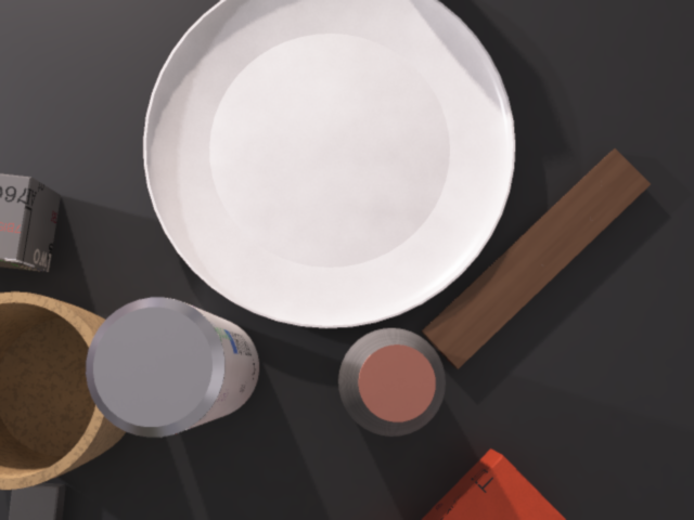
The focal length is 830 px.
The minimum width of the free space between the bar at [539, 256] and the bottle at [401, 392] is 1 cm.
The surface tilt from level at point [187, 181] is 16 degrees.
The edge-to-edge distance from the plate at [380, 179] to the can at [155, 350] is 1 cm.
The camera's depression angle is 82 degrees.
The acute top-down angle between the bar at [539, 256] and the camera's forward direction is 47 degrees.
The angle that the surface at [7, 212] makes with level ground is 0 degrees.
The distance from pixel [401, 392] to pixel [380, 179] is 16 cm.
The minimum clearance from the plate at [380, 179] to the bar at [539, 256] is 1 cm.
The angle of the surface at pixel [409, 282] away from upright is 71 degrees.
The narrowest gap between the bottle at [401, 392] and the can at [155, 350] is 4 cm.
